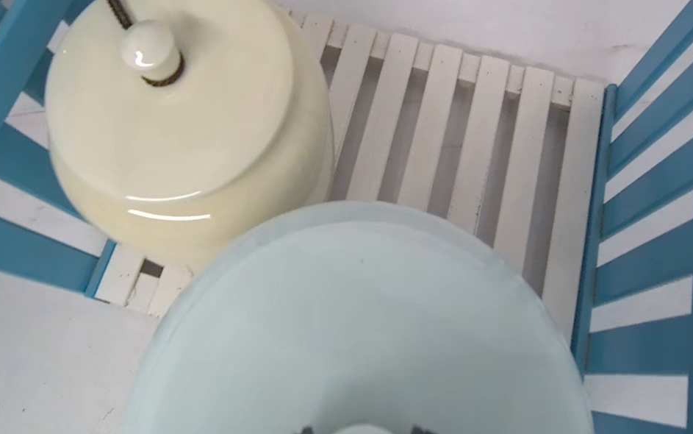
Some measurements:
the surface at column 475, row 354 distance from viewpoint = 4.2 in
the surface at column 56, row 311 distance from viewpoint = 12.4 in
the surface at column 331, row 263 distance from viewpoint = 4.3 in
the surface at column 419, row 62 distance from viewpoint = 13.2 in
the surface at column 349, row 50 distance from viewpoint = 13.3 in
